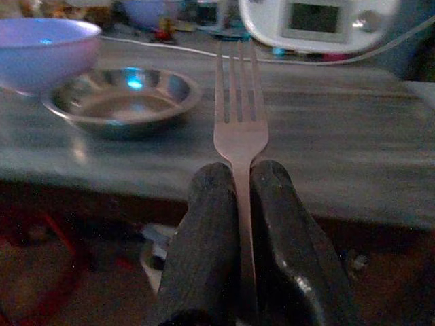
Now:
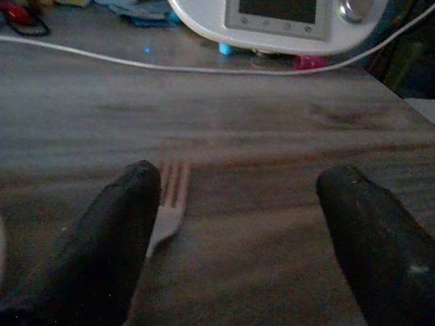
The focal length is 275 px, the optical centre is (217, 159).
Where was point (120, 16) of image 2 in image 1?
[215, 35]
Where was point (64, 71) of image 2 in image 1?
[187, 59]
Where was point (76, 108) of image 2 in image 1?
[195, 71]
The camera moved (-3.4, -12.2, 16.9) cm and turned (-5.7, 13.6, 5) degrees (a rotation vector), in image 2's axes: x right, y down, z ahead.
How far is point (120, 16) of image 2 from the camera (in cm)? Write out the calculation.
Match in image 1: (215, 35)
Lens distortion: small
With the camera's turn undone = (215, 35) rotated by (5.7, -13.6, -5) degrees = (133, -1)
Shift in y = -1 − 16 = -17 px
Pixels from centre = -1 − 159 = -160 px
Depth = (focal length × move down − pixels from centre × move ahead) / shift = (275 × (-12.2) − (-160) × 16.9) / (-17) = (-3355 − (-2704)) / (-17) = -651 / (-17) = 38.3 cm
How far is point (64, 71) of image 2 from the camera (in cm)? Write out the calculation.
Match in image 1: (187, 59)
Lens distortion: small
With the camera's turn undone = (187, 59) rotated by (5.7, -13.6, -5) degrees = (104, 26)
Shift in y = 26 − 71 = -45 px
Pixels from centre = 26 − 159 = -133 px
Depth = (focal length × move down − pixels from centre × move ahead) / shift = (275 × (-12.2) − (-133) × 16.9) / (-45) = (-3355 − (-2247.7)) / (-45) = -1107.3 / (-45) = 24.6 cm
